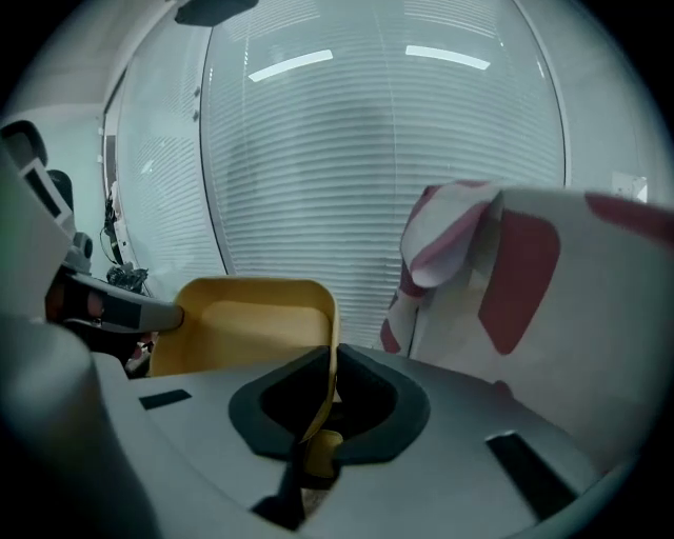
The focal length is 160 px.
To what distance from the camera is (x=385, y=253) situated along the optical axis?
384 mm

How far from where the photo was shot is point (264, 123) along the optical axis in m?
0.295

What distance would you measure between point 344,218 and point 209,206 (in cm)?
42.6

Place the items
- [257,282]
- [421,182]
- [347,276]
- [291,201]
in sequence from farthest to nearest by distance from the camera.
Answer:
[347,276] → [291,201] → [421,182] → [257,282]

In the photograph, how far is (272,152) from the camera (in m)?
0.325

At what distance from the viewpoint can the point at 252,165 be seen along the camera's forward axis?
0.346m

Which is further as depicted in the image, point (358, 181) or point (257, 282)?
point (358, 181)

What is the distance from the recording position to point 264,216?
401 mm

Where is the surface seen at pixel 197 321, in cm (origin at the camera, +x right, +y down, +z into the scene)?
(-15.3, 6.4, 13.9)

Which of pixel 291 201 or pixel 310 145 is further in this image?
pixel 291 201

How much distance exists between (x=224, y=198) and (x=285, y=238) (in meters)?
0.231

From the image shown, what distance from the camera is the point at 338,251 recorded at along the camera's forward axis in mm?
406

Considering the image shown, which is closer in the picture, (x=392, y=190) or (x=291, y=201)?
(x=392, y=190)

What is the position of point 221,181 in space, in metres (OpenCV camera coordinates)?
(-0.327, -0.240, 0.375)

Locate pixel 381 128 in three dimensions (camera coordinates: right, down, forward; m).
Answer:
(0.100, -0.284, 0.267)

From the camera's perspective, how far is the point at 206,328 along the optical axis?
0.455ft

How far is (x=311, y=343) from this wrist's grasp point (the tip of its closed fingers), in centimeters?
3.8

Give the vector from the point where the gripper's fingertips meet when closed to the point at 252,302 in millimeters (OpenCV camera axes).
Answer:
(-77, -14, 43)

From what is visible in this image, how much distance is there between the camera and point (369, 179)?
319 millimetres

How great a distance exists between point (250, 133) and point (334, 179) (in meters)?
0.260

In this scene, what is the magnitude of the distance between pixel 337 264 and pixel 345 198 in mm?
171

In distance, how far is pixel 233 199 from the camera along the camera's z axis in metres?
0.395

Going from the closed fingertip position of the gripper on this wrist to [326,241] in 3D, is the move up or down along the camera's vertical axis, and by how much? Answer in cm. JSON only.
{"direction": "up", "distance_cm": 11.0}

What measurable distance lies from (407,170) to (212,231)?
0.577m

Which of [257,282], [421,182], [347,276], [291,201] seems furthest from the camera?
[347,276]

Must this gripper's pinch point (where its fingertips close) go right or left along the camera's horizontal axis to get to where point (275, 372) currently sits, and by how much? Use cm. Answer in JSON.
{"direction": "left", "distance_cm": 2.3}

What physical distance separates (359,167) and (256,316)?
1.105ft
